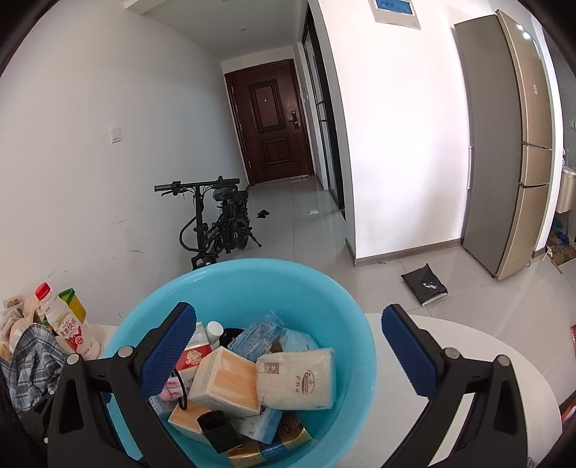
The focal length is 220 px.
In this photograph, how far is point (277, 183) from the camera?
382.1 centimetres

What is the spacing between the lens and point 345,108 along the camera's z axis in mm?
1032

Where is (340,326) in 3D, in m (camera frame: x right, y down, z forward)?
(0.052, 0.084, 0.201)

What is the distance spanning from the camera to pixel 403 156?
3.774 feet

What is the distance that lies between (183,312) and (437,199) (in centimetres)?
164.8

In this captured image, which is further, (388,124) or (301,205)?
(301,205)

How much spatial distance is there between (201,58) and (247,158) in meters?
2.008

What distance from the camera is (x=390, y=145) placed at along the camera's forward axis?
44.19 inches

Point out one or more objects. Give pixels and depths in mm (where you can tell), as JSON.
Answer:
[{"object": "basin", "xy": [252, 288], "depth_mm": 301}, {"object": "tissue pack", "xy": [297, 378], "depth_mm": 172}, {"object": "tall fridge", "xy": [504, 144]}]

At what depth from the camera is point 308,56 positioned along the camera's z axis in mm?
2042

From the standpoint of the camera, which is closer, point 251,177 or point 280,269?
point 280,269

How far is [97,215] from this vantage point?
764 millimetres

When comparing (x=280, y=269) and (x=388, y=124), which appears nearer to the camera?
(x=280, y=269)

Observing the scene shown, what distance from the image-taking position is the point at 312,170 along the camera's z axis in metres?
3.840

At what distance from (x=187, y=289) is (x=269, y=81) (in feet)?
12.723

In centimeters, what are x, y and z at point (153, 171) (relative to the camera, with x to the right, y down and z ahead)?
(-90.7, -46.4, 125.2)

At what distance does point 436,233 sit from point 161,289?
1.748 meters

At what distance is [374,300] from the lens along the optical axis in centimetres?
124.7
